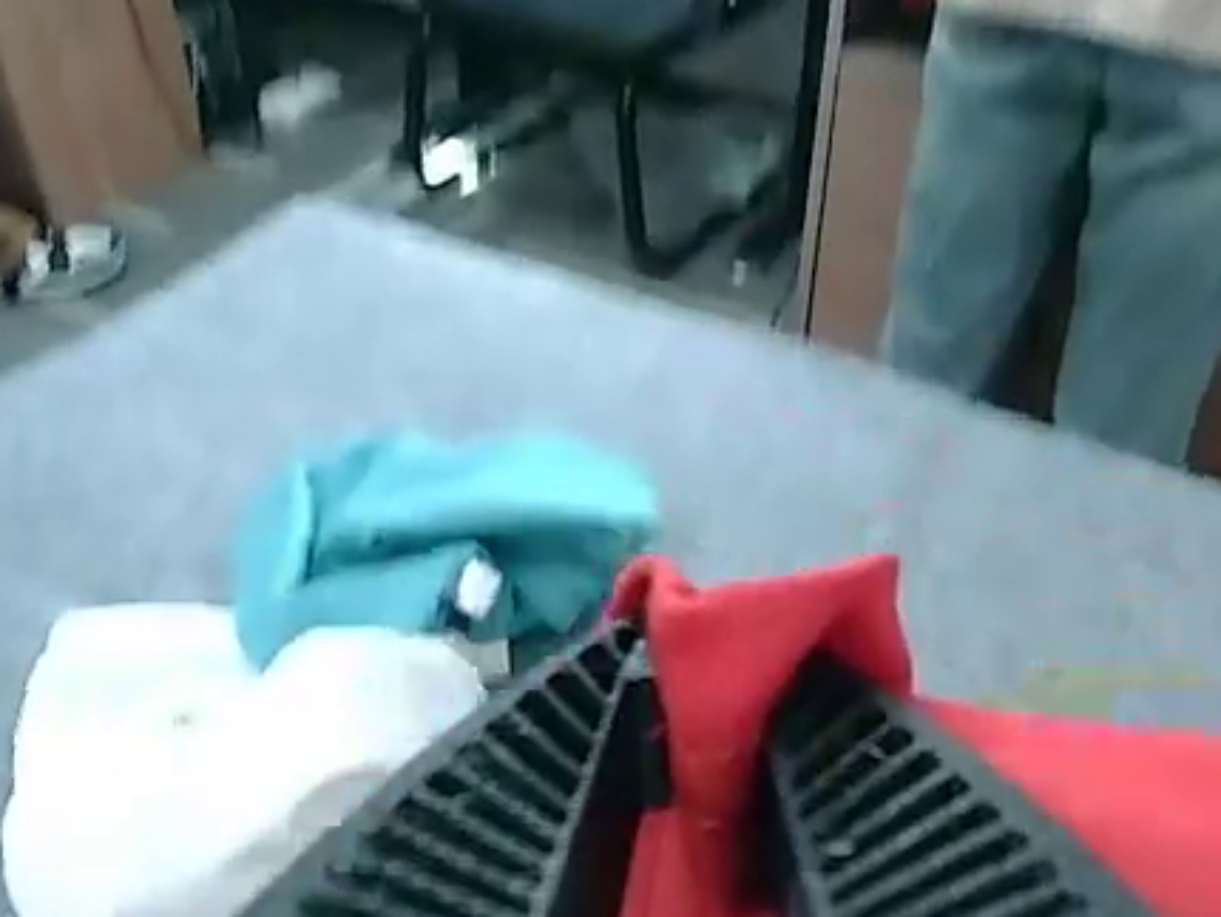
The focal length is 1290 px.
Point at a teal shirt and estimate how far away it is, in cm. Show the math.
Location: (441, 535)
Endpoints: (237, 552), (640, 552)
Size in pixels = 640 - 237 = 403 px
Physical size ≈ 14.7 cm
Depth = focal length · physical size / size in pixels = 1290 · 14.7 / 403 = 47.1 cm
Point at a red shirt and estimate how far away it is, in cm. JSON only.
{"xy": [770, 645], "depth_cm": 11.5}
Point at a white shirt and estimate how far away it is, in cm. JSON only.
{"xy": [174, 773], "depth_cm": 37.8}
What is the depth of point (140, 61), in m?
2.154
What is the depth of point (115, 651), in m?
0.447
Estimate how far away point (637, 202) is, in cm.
207.6
